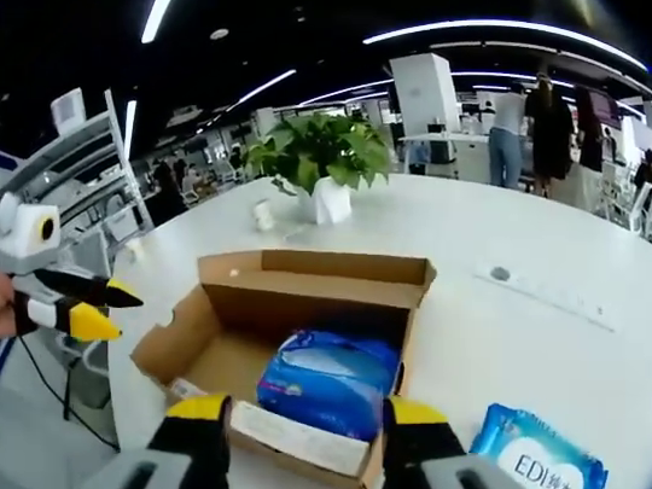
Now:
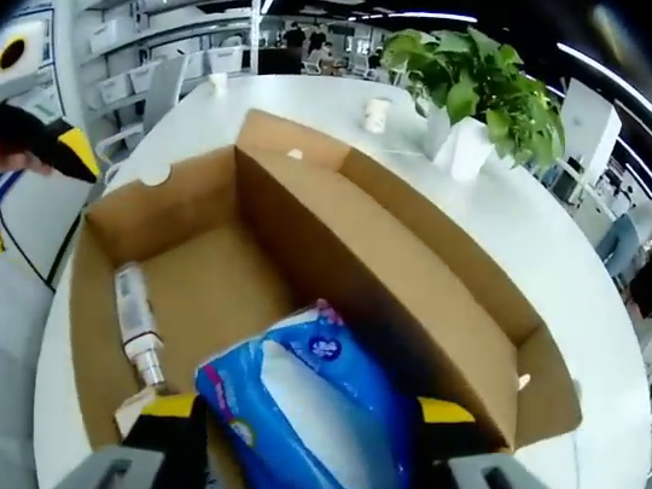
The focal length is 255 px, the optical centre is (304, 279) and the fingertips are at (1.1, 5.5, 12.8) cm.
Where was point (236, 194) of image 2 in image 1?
[216, 314]
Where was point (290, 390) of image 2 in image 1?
[305, 357]
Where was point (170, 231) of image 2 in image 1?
[188, 351]
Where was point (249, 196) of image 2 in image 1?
[225, 311]
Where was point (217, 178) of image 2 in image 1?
[202, 306]
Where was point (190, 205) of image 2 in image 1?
[193, 330]
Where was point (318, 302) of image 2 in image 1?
[293, 332]
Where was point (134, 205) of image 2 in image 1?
[160, 343]
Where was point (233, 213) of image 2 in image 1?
[220, 326]
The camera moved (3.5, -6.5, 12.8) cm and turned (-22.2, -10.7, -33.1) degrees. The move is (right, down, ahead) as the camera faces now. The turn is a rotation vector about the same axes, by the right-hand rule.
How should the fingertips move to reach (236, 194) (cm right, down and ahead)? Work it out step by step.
Same point in image 1: (216, 314)
Lens distortion: small
Without the rotation = (216, 314) rotated by (22.2, 10.7, 33.1) degrees = (285, 178)
Shift in x = 285 − 236 = 49 px
Pixels from centre = 285 − 304 = -19 px
Depth = (focal length × move right − pixels from centre × move ahead) / shift = (255 × 3.5 − (-19) × 12.8) / 49 = (892.5 − (-243.2)) / 49 = 1135.7 / 49 = 23.2 cm
Right of the camera ≈ -6.7 cm
Down from the camera ≈ -8.3 cm
Offset = (right, down, depth) − fingertips = (-6.7, -8.3, 23.2) − (1.1, 5.5, 12.8) = (-7.8, -13.8, 10.4) cm
Is that point where the fingertips would close? no
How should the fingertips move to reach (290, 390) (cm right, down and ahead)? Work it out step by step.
Same point in image 1: (305, 357)
Lens distortion: small
Without the rotation = (305, 357) rotated by (22.2, 10.7, 33.1) degrees = (336, 263)
Shift in y = 263 − 390 = -127 px
Pixels from centre = 263 − 279 = -16 px
Depth = (focal length × move down − pixels from centre × move ahead) / shift = (255 × (-6.5) − (-16) × 12.8) / (-127) = (-1657.5 − (-204.8)) / (-127) = -1452.7 / (-127) = 11.4 cm
Right of the camera ≈ -0.7 cm
Down from the camera ≈ 5.3 cm
Offset = (right, down, depth) − fingertips = (-0.7, 5.3, 11.4) − (1.1, 5.5, 12.8) = (-1.8, -0.2, -1.4) cm
Is that point where the fingertips would close? yes
